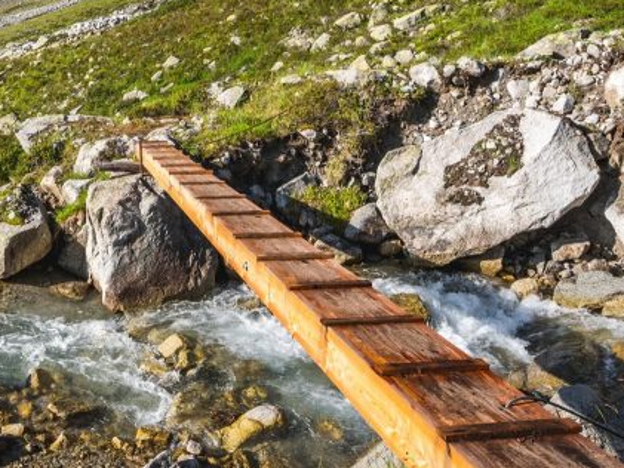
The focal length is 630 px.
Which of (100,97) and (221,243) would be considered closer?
(221,243)

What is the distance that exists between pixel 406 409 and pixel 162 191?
889 cm

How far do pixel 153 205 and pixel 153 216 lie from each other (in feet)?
0.90

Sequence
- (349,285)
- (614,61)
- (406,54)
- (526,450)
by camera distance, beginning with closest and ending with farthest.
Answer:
(526,450) → (349,285) → (614,61) → (406,54)

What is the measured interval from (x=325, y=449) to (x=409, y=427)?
375 centimetres

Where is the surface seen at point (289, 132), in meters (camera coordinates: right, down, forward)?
(-0.66, -2.66, 16.49)

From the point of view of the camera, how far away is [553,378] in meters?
11.4

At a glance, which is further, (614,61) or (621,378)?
(614,61)

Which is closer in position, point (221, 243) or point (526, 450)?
point (526, 450)

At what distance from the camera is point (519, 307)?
13.6 meters

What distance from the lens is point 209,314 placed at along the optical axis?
509 inches

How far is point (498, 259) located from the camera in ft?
48.5

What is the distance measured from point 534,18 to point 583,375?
38.0ft

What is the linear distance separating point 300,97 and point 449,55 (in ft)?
14.2

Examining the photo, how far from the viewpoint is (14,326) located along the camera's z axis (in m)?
11.9

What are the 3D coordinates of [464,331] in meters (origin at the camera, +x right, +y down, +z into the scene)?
(2.50, 1.64, 12.83)

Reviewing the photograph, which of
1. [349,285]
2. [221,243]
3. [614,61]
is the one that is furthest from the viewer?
[614,61]

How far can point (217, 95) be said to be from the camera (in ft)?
65.8

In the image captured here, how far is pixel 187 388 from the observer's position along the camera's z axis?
10.7 metres

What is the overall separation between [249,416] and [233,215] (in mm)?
3593

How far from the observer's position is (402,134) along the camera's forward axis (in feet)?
55.3

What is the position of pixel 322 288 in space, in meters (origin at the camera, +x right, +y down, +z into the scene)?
(0.04, 0.69, 8.99)

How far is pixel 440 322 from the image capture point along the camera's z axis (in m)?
13.0
